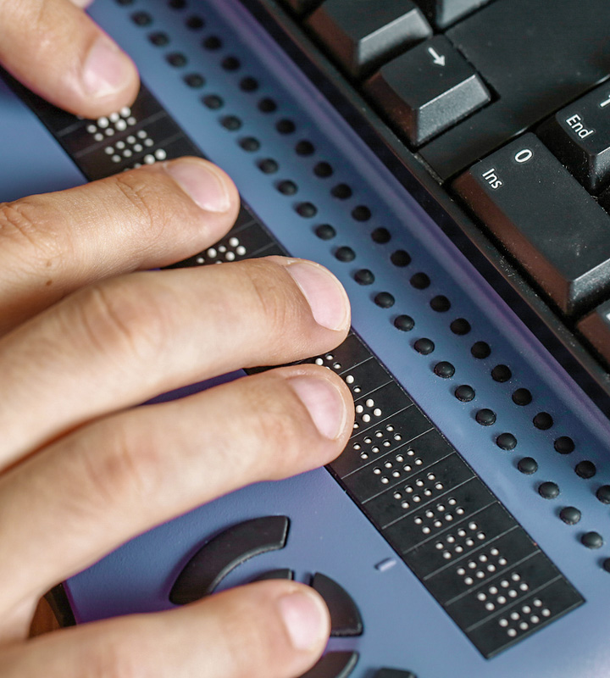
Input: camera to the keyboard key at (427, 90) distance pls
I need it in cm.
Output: about 22.0 cm
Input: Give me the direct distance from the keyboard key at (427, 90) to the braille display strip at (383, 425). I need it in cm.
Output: about 6.3 cm
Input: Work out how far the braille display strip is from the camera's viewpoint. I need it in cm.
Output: about 21.6 cm
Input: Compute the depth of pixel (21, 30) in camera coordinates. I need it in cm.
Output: about 24.3 cm
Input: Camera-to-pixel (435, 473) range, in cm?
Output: about 21.2 cm
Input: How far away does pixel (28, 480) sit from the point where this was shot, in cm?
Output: about 19.8 cm
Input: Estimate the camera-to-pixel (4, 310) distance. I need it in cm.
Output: about 22.0 cm
